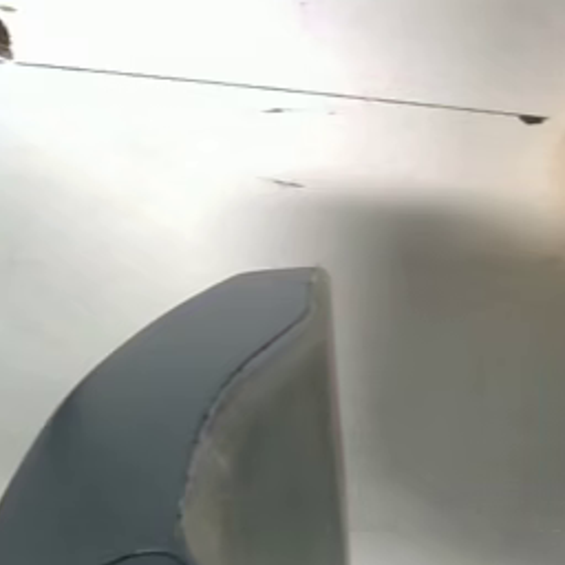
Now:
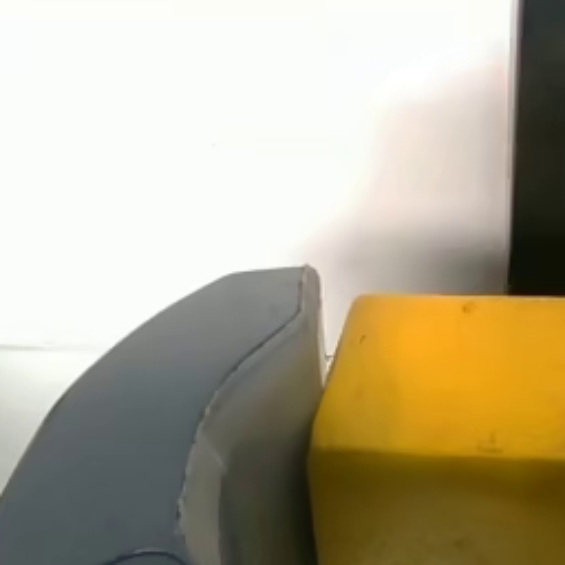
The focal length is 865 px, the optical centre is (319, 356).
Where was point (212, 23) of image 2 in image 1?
out of view
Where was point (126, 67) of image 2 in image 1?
out of view
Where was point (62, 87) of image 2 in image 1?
out of view
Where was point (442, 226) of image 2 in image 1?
out of view
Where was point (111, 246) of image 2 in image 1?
out of view
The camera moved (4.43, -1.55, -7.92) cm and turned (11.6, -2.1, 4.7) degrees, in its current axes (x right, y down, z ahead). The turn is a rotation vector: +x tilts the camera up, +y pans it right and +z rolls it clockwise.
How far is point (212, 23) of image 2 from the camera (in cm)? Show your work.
Same point in image 1: out of view, so can't triangulate
Depth by eye ≈ 21.4 cm
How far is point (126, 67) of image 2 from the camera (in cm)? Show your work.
Same point in image 1: out of view, so can't triangulate
Depth by eye ≈ 22.3 cm
